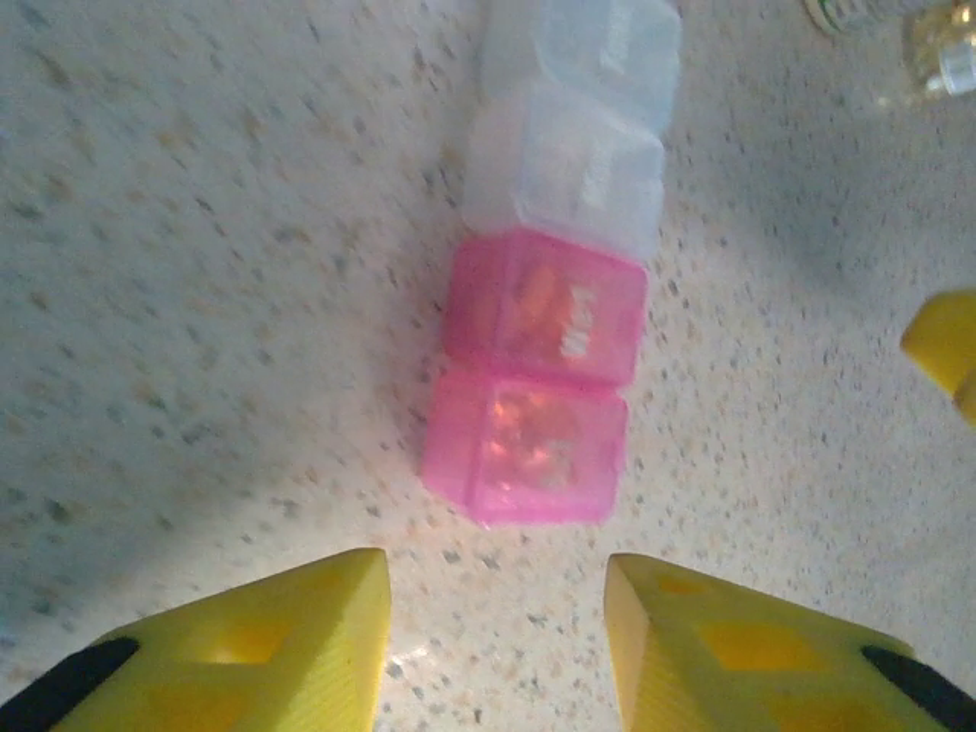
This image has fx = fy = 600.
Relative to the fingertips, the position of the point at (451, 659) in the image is lower.
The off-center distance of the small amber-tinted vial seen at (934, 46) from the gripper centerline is 17.8 cm to the right.
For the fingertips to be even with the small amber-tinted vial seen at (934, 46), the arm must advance 21.1 cm.
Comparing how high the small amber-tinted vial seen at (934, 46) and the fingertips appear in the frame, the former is higher.
